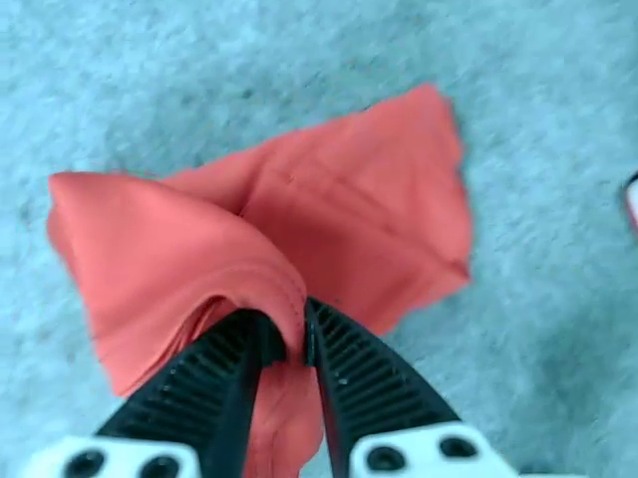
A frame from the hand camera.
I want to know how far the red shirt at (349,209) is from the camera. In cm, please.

21.2cm.

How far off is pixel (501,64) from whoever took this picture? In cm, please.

23.8cm.

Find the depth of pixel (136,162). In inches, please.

9.0in.

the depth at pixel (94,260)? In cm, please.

16.1cm.

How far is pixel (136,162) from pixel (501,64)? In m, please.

0.196m.

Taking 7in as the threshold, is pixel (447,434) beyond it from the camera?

No.

